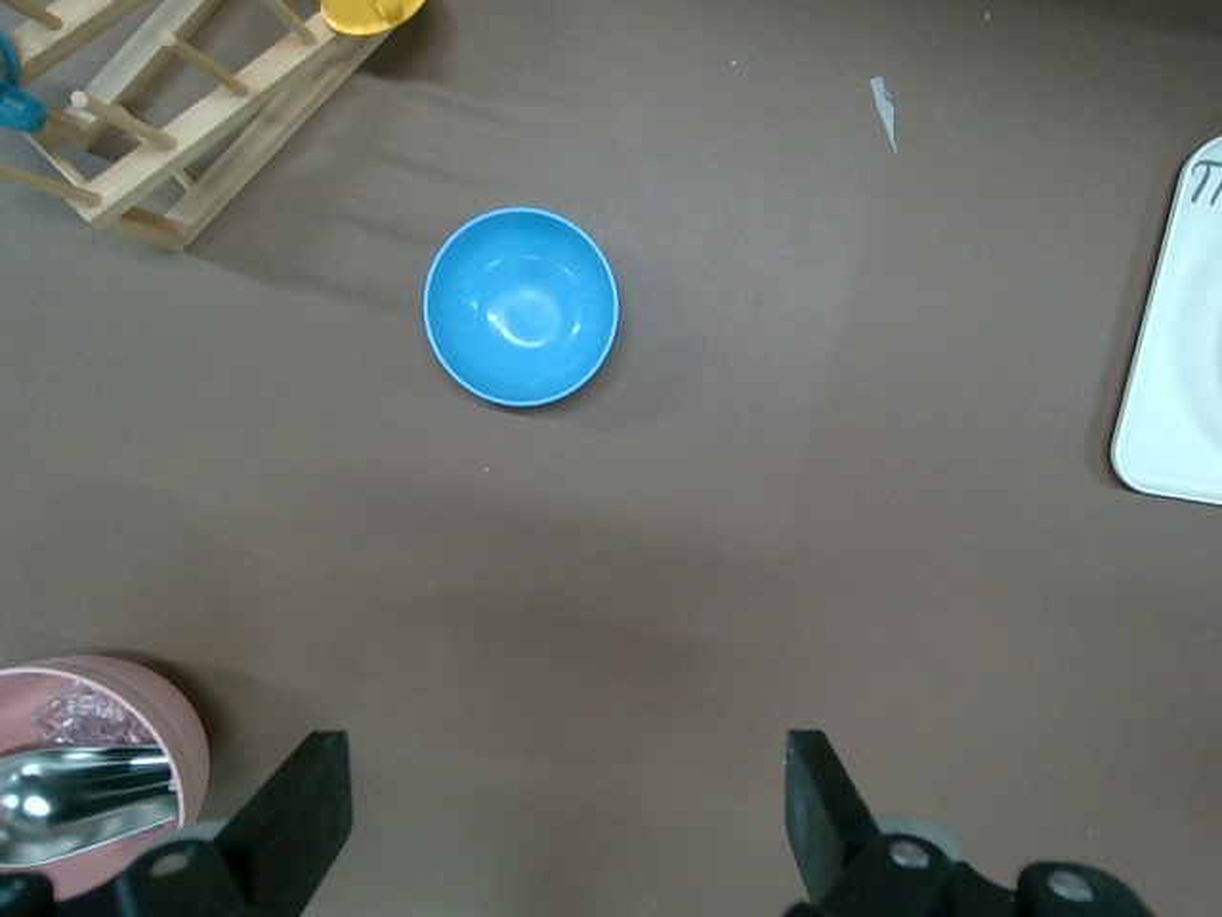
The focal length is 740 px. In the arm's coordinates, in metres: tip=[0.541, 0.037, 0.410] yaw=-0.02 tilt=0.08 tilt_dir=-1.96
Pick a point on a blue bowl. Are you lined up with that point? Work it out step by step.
Blue bowl: at (520, 287)
Spot straight below the gripper: (619, 461)
Gap right in the picture ≈ -0.069 m
Gap up in the picture ≈ 0.131 m
Picture right, in the arm's axes = (cos(yaw), sin(yaw)) = (cos(-0.02), sin(-0.02)) = (1.000, -0.020)
Picture up, in the arm's axes = (-sin(yaw), cos(yaw)) = (0.020, 1.000)
Move = gap right · picture right + gap up · picture up = -0.069 · (1.000, -0.020) + 0.131 · (0.020, 1.000) = (-0.066, 0.132) m
Target = tip + move = (0.541, 0.037) + (-0.066, 0.132) = (0.475, 0.169) m
Length of the move = √((-0.066)² + 0.132²) = 0.148 m
Lined up (within 0.02 m)? 0.148 ≥ 0.02, so no
